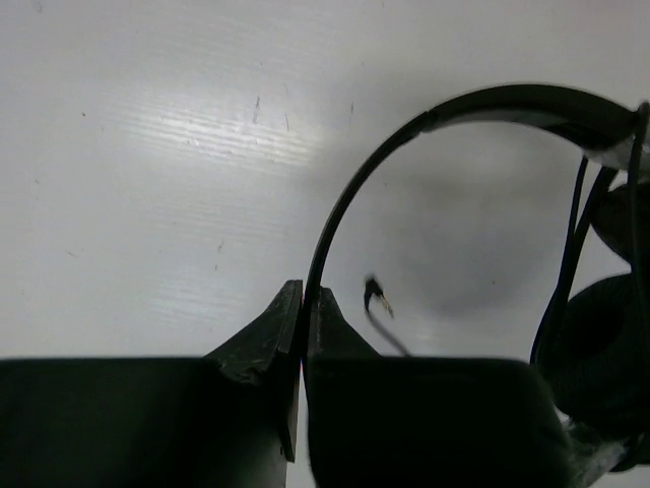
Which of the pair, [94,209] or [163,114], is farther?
[94,209]

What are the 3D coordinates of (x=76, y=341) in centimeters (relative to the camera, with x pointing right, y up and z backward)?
(-20.7, -7.8, -33.0)

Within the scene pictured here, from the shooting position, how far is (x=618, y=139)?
127mm

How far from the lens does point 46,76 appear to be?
10.78 inches

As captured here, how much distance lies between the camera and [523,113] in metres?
0.13

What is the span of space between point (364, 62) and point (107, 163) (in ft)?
0.65

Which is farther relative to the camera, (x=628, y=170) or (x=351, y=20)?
(x=351, y=20)

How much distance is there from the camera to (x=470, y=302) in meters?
0.31

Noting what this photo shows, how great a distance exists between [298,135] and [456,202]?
12.3 centimetres

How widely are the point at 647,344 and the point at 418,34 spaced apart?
0.718 feet

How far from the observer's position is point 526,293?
0.30 m

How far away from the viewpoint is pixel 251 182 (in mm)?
289

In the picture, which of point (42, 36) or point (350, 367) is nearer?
point (350, 367)

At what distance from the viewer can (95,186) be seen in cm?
29.4

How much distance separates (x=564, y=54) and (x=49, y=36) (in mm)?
344

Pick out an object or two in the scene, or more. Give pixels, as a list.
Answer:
- thin headband (406, 126)

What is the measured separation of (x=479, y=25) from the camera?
0.26m

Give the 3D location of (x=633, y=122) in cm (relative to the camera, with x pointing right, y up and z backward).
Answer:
(9.8, 4.0, -12.5)
